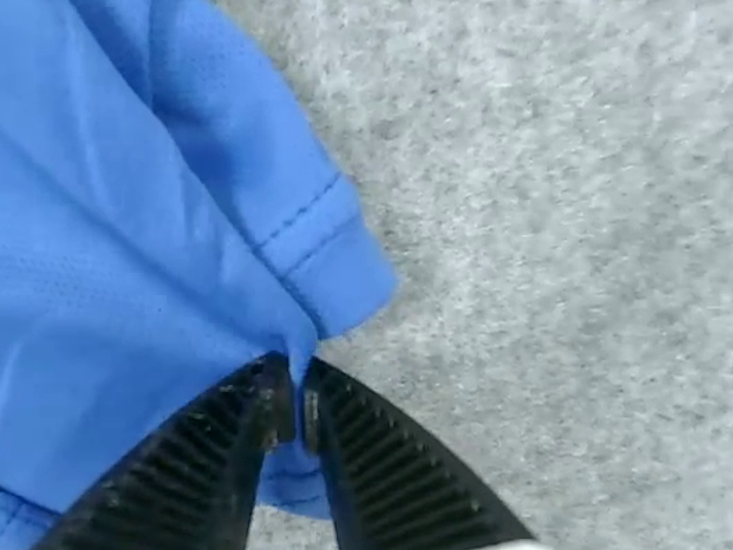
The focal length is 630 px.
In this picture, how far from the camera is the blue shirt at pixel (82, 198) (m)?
0.124 meters
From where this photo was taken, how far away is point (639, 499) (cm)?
18.4 centimeters
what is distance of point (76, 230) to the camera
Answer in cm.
12.6 centimeters
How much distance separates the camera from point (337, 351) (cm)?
15.5 centimeters
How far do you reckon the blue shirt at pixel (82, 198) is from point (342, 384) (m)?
0.064 meters
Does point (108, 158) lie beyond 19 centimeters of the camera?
no
